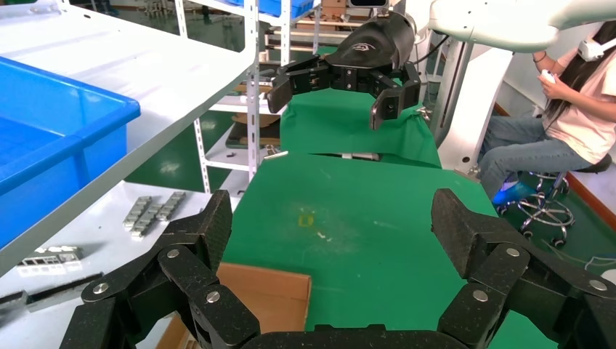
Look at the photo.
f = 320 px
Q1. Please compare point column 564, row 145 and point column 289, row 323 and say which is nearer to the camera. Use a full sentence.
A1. Between point column 564, row 145 and point column 289, row 323, the one more in the foreground is point column 289, row 323.

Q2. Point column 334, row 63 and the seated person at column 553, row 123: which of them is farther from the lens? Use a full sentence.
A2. Of the two, point column 334, row 63 and the seated person at column 553, row 123, the farther is the seated person at column 553, row 123.

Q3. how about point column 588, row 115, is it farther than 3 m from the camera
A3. no

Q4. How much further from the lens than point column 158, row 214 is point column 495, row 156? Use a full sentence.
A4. Subtracting the depth of point column 158, row 214 from that of point column 495, row 156 gives 0.77 m.

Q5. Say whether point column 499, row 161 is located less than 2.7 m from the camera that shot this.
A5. yes

